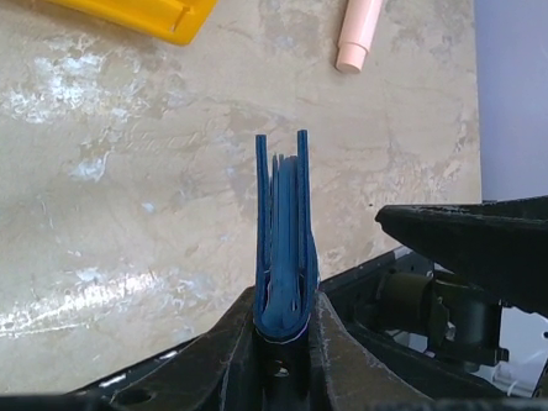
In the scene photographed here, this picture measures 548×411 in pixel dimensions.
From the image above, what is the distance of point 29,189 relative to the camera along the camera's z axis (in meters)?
0.299

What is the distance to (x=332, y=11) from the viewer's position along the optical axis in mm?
464

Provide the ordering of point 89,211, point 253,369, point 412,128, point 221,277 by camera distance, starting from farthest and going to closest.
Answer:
point 412,128, point 221,277, point 89,211, point 253,369

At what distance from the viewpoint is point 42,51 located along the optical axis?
301 mm

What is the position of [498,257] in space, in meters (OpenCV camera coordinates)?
(0.076, 0.017, 0.156)

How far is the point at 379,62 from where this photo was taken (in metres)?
0.516

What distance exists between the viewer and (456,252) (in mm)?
168

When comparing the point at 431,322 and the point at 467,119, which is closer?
the point at 431,322

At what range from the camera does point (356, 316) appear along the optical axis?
0.489 m

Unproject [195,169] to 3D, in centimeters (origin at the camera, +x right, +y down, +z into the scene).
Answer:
(-5.9, -2.7, 37.3)

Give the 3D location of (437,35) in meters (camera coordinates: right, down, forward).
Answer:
(0.206, -0.214, 0.594)

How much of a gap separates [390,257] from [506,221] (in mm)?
407

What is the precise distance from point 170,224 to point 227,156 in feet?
0.238

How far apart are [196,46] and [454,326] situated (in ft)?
1.057

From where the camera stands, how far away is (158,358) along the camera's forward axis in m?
0.359

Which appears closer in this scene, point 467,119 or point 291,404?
point 291,404

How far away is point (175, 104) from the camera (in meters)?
0.360

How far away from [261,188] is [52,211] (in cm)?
21.6

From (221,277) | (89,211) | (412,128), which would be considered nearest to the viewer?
(89,211)

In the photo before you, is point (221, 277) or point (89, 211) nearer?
point (89, 211)

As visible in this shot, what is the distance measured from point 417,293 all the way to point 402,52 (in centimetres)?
27.4

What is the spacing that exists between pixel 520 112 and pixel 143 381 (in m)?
0.705

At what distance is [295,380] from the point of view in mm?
114
